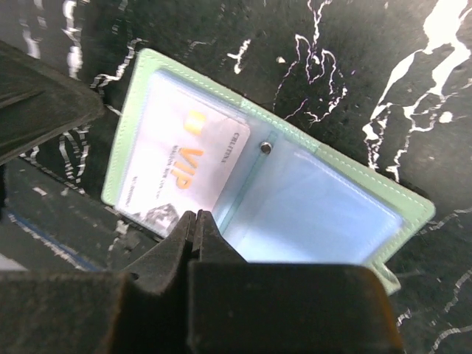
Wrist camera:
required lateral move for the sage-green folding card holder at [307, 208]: right
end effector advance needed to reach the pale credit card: 1.6 inches
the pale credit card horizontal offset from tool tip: left: 0.1 inches
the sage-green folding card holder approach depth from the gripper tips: 0.4 inches
